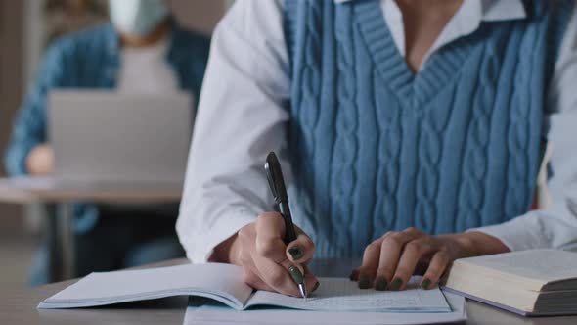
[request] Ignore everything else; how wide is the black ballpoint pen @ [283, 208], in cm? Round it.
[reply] It measures about 1 cm.
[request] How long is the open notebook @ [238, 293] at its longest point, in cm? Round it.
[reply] Looks like 36 cm.
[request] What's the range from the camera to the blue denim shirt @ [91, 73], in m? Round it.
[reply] Its depth is about 2.96 m.
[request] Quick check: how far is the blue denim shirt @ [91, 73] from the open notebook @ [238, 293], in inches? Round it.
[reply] Around 77 in.
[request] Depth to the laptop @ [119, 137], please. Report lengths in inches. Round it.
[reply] 92 in.
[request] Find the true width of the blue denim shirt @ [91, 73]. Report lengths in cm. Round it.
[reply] Close to 53 cm.
